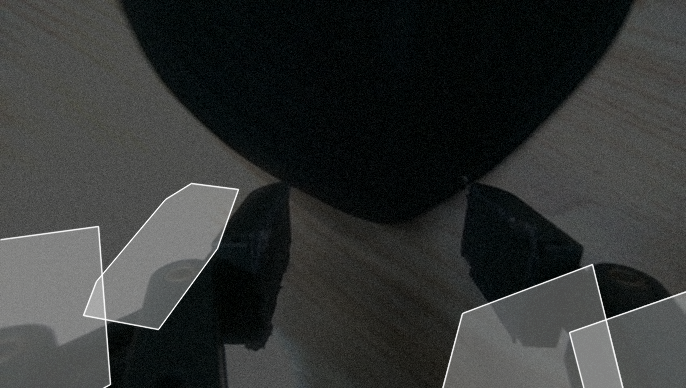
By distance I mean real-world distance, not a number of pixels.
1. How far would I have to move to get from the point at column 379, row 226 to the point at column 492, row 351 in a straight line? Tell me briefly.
approx 54mm
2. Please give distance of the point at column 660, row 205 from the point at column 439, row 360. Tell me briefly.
That's roughly 99mm.
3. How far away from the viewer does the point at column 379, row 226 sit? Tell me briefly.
126mm.
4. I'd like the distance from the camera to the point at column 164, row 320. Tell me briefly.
I'd estimate 55mm.
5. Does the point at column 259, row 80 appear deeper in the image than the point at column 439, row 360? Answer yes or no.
Yes.
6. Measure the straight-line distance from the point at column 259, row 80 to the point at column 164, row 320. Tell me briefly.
It comes to 114mm.
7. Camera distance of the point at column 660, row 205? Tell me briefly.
Approximately 126mm.
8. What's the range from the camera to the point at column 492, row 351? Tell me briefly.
112mm from the camera.
